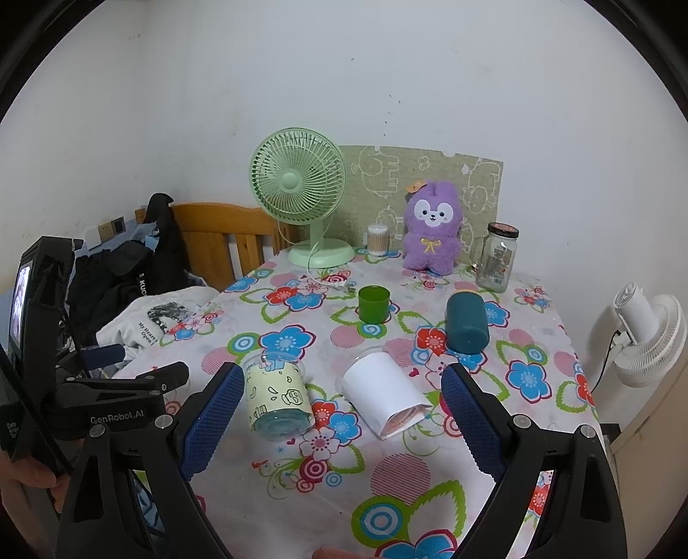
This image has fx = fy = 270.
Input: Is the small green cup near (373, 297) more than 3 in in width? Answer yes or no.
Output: No
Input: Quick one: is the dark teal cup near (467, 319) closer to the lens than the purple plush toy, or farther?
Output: closer
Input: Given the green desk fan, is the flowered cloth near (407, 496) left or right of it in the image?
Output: right
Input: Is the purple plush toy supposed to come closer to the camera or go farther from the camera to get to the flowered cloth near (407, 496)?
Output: closer
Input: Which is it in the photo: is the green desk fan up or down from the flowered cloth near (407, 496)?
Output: up
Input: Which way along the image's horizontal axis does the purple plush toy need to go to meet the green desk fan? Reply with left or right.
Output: left
